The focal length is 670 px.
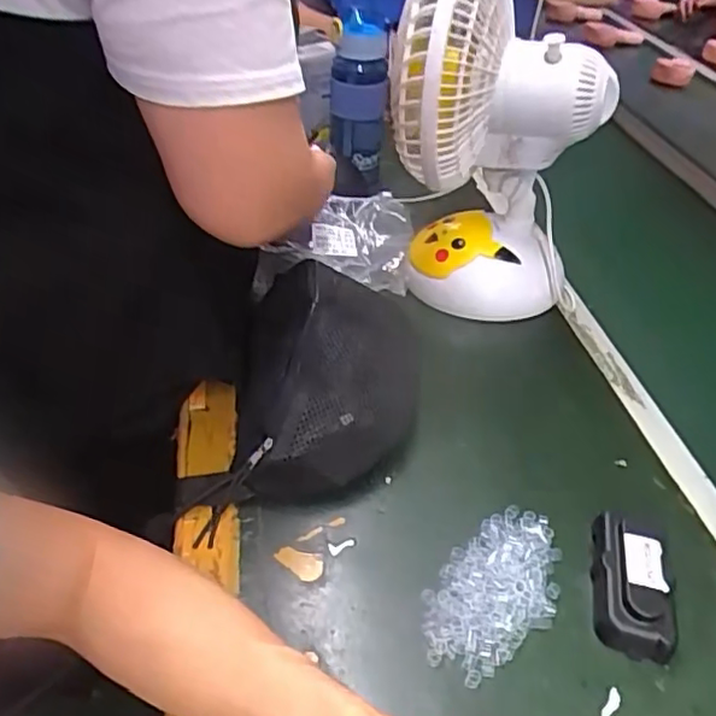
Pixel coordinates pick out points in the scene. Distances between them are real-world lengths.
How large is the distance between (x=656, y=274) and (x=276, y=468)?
819 millimetres

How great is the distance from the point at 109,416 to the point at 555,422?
1.281 ft

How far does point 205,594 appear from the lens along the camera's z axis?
15.23 inches

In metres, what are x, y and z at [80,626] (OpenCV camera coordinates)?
(-0.158, 0.152, 0.383)

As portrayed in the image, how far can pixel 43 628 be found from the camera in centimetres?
38.6

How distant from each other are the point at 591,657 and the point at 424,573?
0.12 metres

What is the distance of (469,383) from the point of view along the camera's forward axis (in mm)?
635

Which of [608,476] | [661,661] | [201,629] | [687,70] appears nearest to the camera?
[201,629]

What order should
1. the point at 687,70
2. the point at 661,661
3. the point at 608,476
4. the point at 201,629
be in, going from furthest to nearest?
the point at 687,70, the point at 608,476, the point at 661,661, the point at 201,629

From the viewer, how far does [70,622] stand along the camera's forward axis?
0.38 metres

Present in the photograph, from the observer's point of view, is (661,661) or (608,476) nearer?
(661,661)

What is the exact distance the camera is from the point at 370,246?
76.8 centimetres

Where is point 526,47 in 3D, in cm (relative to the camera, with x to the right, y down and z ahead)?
(14.9, -27.6, 59.9)

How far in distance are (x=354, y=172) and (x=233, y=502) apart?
1.822 ft

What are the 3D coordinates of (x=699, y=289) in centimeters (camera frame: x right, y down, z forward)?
(53.1, -10.6, 104.7)

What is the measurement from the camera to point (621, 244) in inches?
43.98

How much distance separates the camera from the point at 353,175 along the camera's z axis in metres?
0.92

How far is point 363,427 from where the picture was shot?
53.1 cm

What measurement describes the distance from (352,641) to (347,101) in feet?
2.30

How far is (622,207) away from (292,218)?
0.82 meters

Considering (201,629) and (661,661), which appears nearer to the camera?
(201,629)

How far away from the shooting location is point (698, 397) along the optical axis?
1.06 metres
